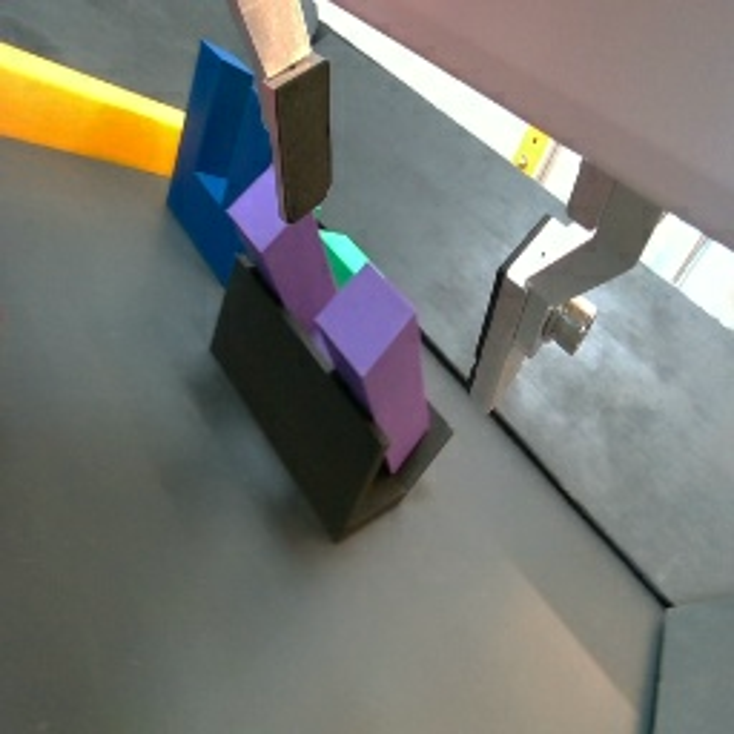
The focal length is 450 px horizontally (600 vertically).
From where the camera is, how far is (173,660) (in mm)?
146

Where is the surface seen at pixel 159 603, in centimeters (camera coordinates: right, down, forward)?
(-7.0, 6.1, 15.6)

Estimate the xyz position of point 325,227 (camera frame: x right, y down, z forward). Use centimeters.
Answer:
(-3.8, -12.2, 51.3)

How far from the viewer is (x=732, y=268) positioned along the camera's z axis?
0.46m

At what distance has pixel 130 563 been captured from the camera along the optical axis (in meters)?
0.16

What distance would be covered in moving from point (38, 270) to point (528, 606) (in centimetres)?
30.4

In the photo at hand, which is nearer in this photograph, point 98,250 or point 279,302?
point 279,302

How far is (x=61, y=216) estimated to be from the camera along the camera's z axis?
28.1 centimetres

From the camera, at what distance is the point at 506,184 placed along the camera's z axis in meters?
0.50

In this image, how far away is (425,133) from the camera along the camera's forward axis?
0.54m

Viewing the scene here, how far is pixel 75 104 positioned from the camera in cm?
33.0

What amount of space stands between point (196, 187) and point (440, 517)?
0.828 ft

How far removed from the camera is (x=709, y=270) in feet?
1.51

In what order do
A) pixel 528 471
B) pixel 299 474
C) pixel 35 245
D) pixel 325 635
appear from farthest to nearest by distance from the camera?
1. pixel 528 471
2. pixel 35 245
3. pixel 299 474
4. pixel 325 635

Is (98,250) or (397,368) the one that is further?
(98,250)

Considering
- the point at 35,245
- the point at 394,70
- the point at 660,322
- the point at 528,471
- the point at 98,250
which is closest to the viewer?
the point at 35,245

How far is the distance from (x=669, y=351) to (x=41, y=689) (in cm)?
46.9

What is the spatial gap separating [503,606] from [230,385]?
17.7 cm

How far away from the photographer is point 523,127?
578 mm

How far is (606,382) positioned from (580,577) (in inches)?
6.07

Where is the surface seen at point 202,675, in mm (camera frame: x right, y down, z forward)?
(-52, 76, 148)

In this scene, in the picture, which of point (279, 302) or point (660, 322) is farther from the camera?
point (660, 322)

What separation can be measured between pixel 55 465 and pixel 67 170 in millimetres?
227
